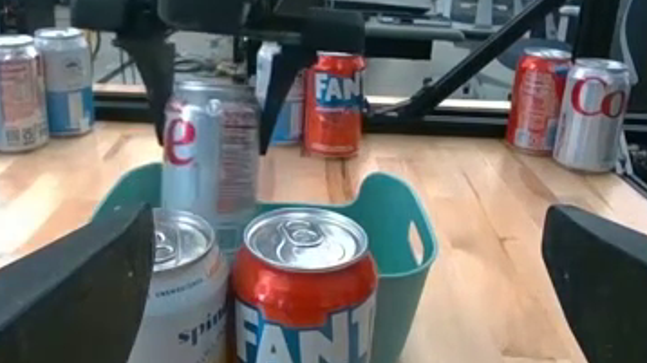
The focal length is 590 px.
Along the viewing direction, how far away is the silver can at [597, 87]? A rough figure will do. 64 centimeters.
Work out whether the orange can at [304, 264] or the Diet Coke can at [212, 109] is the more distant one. The Diet Coke can.
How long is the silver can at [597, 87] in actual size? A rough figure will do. 12 centimeters.
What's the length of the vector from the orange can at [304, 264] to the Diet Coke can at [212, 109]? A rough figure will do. 12 centimeters.
